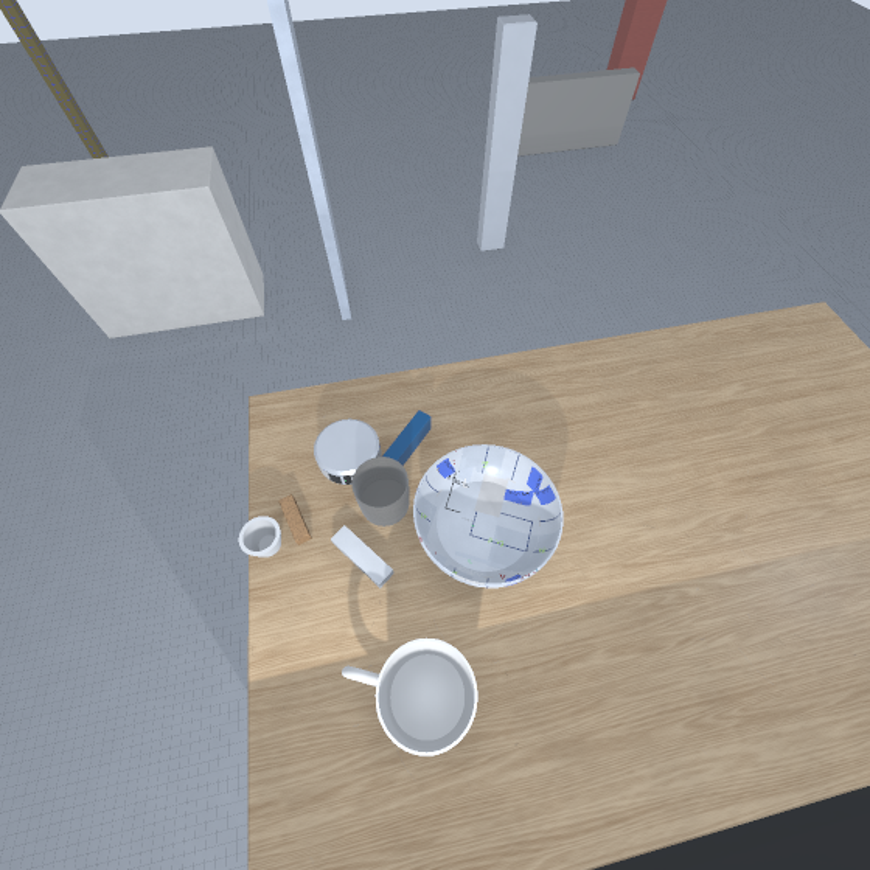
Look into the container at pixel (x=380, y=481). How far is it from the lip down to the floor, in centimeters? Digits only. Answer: 5.6
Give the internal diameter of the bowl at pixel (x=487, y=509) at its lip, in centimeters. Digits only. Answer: 16.6
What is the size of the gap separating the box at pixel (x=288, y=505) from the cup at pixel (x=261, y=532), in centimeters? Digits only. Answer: 1.1
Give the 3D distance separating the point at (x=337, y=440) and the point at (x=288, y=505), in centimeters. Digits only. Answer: 10.2
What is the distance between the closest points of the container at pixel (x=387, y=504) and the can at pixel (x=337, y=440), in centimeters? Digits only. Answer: 1.0
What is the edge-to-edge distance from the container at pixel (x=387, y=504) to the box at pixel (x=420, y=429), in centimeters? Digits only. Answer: 1.1
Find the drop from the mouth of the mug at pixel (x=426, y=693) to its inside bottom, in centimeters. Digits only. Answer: 6.7
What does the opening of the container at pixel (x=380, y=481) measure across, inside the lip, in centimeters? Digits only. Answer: 6.3
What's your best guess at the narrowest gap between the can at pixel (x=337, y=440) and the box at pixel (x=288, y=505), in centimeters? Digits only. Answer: 4.7
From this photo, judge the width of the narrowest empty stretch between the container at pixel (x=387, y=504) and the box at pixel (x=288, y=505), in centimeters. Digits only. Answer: 6.7
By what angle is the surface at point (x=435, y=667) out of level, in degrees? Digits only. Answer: 1
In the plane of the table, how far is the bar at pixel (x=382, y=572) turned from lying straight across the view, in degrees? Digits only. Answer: 41
